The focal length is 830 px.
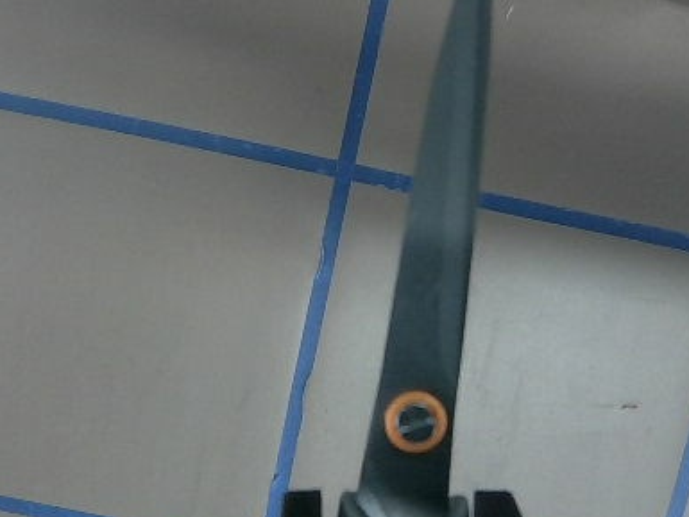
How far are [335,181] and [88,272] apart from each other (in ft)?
0.508

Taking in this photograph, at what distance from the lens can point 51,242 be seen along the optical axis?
1.583 feet

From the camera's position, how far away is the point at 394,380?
0.492 feet

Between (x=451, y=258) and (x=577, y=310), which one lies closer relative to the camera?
(x=451, y=258)

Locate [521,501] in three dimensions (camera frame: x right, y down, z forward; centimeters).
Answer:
(10.8, 14.8, 50.8)

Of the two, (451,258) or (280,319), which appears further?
(280,319)

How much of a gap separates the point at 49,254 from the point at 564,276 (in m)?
0.302

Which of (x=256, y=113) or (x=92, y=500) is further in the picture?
(x=92, y=500)

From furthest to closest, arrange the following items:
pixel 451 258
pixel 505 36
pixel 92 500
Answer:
pixel 92 500
pixel 505 36
pixel 451 258

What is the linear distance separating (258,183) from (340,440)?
16.3 centimetres

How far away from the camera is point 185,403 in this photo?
499 mm

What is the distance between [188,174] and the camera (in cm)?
47.6

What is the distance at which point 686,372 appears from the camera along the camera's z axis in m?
0.494

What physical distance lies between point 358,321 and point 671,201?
0.193m

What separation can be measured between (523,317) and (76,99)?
0.288 m

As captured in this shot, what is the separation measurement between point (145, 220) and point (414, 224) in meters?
0.348

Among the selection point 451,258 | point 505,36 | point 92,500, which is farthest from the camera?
point 92,500

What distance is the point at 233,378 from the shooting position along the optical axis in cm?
49.6

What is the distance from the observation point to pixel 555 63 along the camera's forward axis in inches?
18.29

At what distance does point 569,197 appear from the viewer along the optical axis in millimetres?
477

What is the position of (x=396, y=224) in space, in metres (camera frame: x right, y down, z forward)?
(0.030, -0.020, 0.480)

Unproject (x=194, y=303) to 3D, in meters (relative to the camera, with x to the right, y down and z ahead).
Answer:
(-0.089, 0.026, 0.489)

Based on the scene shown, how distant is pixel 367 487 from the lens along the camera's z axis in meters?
0.147
